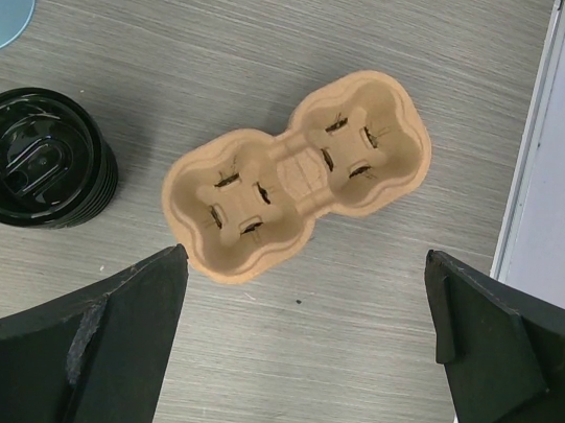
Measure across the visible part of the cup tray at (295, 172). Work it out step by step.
Actual size ≈ 21.2 cm
Opposite edges: (177, 239), (414, 109)
Apparent size = √((414 − 177)² + (239 − 109)²) = 270 px
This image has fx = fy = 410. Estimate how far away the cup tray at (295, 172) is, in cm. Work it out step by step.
Depth = focal length × actual size / apparent size = 410 × 21.2 / 270 = 32.2 cm
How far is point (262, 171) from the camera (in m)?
0.34
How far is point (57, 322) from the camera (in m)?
0.08
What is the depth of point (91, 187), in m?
0.26
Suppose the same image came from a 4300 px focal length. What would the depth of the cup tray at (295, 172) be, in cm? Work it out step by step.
Depth = focal length × actual size / apparent size = 4300 × 21.2 / 270 = 337.6 cm
